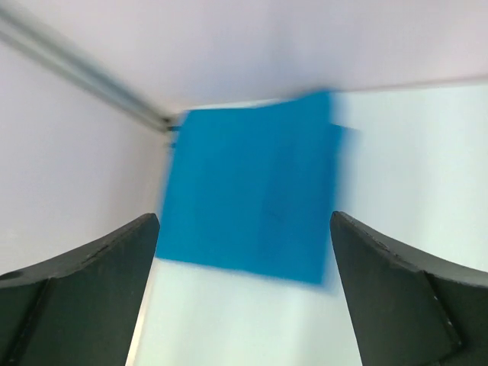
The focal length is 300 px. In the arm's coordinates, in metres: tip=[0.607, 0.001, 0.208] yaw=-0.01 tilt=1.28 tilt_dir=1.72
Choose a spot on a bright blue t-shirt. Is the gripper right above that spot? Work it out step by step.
Bright blue t-shirt: pixel (252, 187)
Spot straight below the gripper: (325, 254)
Offset right in the picture ≈ -0.081 m
Offset up in the picture ≈ 0.085 m
Picture right, in the arm's axes = (cos(yaw), sin(yaw)) = (cos(-0.01), sin(-0.01)) = (1.000, -0.010)
Picture up, in the arm's axes = (-sin(yaw), cos(yaw)) = (0.010, 1.000)
Move = offset right × picture right + offset up × picture up = -0.081 × (1.000, -0.010) + 0.085 × (0.010, 1.000) = (-0.080, 0.086) m
New position = tip + move = (0.607, 0.001) + (-0.080, 0.086) = (0.527, 0.087) m
Length of the move = √((-0.080)² + 0.086²) = 0.117 m
Lined up (within 0.02 m)? 0.117 ≥ 0.02, so no
